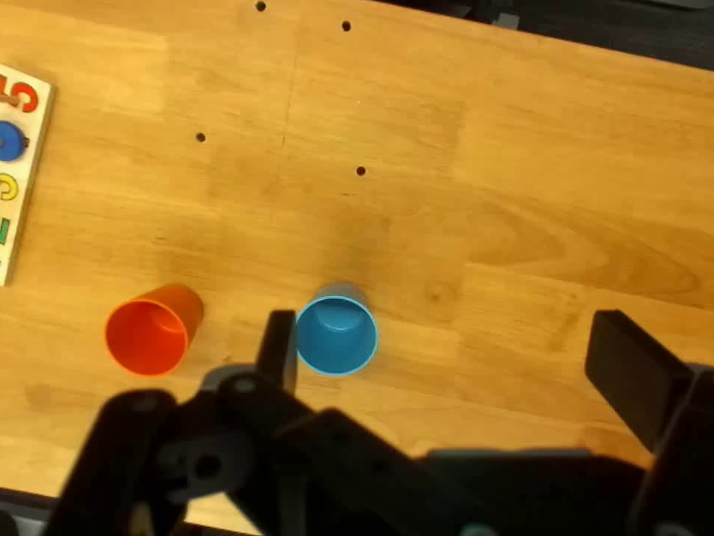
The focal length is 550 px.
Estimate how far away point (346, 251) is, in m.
0.56
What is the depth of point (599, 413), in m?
0.59
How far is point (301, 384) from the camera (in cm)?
59.7
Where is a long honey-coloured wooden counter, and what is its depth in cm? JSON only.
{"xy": [541, 163], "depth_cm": 52.4}
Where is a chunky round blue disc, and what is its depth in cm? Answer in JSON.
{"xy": [9, 147], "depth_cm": 53.3}
